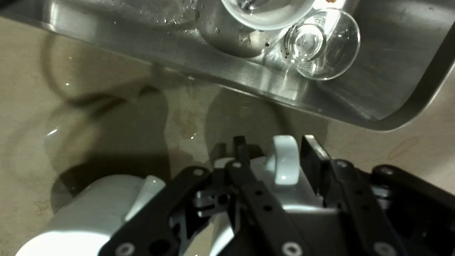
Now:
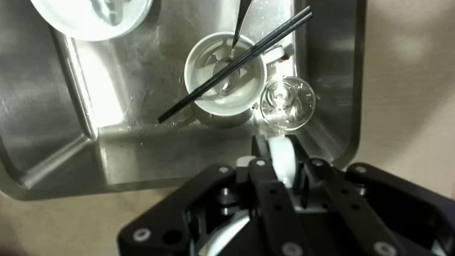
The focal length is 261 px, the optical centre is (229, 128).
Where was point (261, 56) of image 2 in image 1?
out of view
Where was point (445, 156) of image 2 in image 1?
out of view
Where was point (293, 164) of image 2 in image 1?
moved
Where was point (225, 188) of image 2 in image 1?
on the gripper
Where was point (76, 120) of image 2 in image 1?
out of view
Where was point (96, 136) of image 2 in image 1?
out of view
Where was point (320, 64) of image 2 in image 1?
[379, 15]
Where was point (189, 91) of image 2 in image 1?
out of view
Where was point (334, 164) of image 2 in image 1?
[376, 122]
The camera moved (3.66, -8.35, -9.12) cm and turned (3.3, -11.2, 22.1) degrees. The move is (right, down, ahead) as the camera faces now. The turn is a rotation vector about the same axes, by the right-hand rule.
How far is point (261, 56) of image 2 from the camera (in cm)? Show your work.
Match in image 1: out of view, so can't triangulate
Depth by eye ≈ 33.9 cm
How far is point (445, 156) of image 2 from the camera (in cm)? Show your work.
Match in image 1: out of view, so can't triangulate
Depth by eye ≈ 25.7 cm
